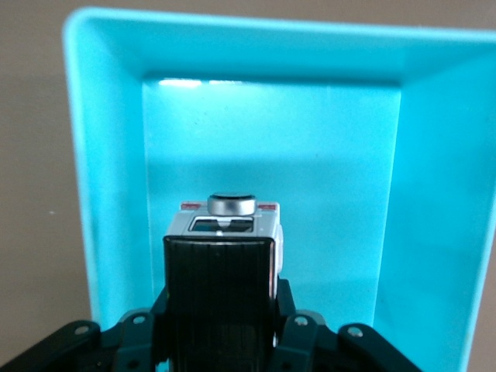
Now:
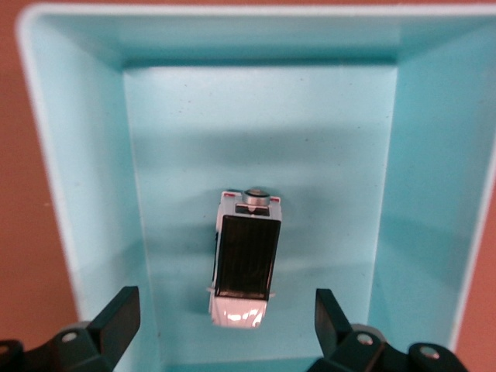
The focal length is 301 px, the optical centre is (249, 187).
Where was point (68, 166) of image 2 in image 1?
[94, 166]
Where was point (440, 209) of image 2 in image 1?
[447, 223]
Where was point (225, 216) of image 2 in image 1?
moved
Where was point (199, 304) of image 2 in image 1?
hidden
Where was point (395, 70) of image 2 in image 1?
[399, 94]
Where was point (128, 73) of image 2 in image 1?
[147, 83]
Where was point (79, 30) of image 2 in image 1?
[116, 37]
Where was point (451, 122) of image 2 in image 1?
[456, 141]
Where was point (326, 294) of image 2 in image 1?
on the gripper
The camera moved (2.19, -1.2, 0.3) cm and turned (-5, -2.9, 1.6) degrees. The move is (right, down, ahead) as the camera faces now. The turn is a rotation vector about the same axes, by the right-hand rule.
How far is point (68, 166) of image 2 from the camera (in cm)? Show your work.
Same point in image 1: (94, 166)
Lens distortion: small
Corrected for the turn = (94, 166) rotated by (5, 2.9, -1.6) degrees = (111, 144)
Parallax in x = 111 - 68 = 43 px
Pixels from centre = 111 - 249 = -138 px
Depth = (focal length * move right - pixels from centre * move ahead) / parallax = (301 * 2.19 - (-138) * 0.3) / 43 = (659.19 - (-41.4)) / 43 = 700.59 / 43 = 16.3 cm
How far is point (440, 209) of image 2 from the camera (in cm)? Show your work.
Same point in image 1: (447, 223)
Lens distortion: small
Corrected for the turn = (447, 223) rotated by (5, 2.9, -1.6) degrees = (469, 191)
Parallax in x = 469 - 440 = 29 px
Pixels from centre = 469 - 249 = 220 px
Depth = (focal length * move right - pixels from centre * move ahead) / parallax = (301 * 2.19 - 220 * 0.3) / 29 = (659.19 - 66) / 29 = 593.19 / 29 = 20.5 cm
